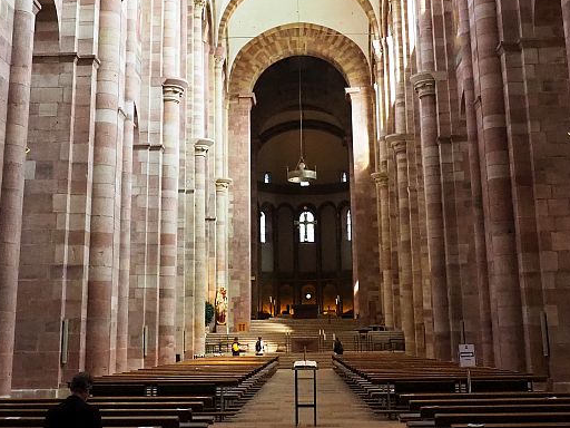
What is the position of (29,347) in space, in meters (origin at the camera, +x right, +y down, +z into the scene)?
(-4.61, 2.38, 14.81)

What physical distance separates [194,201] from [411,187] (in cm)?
880

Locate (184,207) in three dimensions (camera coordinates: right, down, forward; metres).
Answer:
(-3.78, -0.25, 30.37)

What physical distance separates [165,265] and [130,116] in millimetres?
6781

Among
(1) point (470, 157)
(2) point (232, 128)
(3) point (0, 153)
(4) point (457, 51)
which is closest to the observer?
(3) point (0, 153)

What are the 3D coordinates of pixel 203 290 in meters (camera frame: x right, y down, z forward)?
(-3.37, 3.10, 33.66)

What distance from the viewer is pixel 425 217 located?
2583 cm

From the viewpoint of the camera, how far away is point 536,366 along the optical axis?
1554 centimetres

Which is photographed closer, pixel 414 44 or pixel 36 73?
pixel 36 73

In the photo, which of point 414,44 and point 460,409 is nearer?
point 460,409

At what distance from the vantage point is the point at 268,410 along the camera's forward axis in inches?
610

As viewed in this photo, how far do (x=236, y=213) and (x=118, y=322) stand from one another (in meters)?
26.4

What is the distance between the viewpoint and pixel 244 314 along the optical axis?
4461cm

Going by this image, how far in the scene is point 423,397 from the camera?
10.0 m

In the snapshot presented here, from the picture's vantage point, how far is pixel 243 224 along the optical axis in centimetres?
4563

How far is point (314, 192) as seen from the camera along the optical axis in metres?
63.3

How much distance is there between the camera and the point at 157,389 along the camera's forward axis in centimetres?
1206

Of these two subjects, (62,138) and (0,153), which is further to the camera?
(62,138)

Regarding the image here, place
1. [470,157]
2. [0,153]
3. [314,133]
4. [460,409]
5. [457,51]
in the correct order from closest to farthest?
[460,409], [0,153], [470,157], [457,51], [314,133]

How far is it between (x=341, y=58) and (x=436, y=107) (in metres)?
23.9

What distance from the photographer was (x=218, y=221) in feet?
138

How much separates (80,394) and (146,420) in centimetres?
152

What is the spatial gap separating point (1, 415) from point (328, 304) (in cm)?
5484
